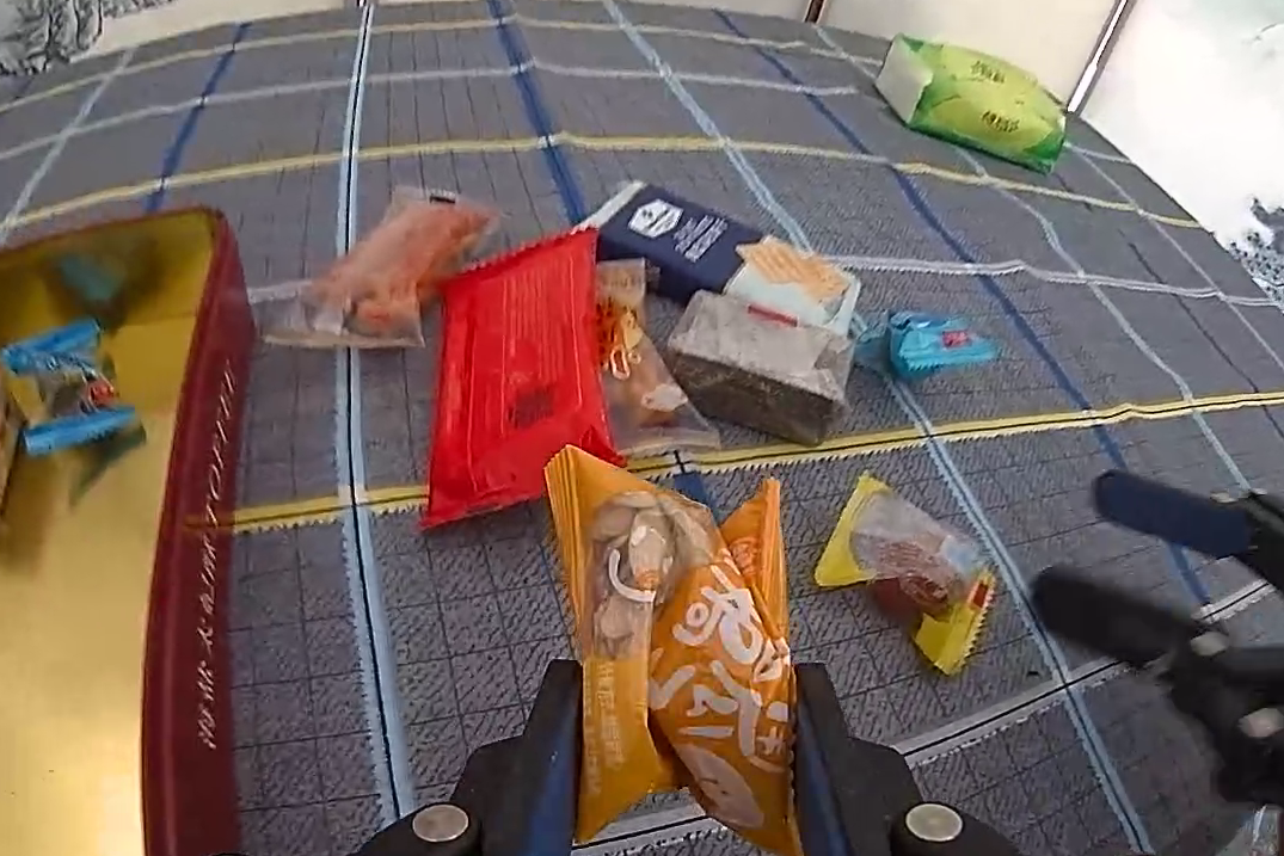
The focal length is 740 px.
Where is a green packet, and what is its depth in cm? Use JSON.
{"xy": [976, 99], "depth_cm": 45.6}
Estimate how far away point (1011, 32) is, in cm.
78.3
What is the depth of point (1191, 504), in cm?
20.2
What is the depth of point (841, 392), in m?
0.241
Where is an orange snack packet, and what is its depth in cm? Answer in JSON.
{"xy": [683, 642], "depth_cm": 10.8}
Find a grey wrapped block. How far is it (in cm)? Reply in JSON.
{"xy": [761, 368], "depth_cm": 23.8}
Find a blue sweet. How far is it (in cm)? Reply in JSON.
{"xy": [928, 344], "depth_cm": 26.5}
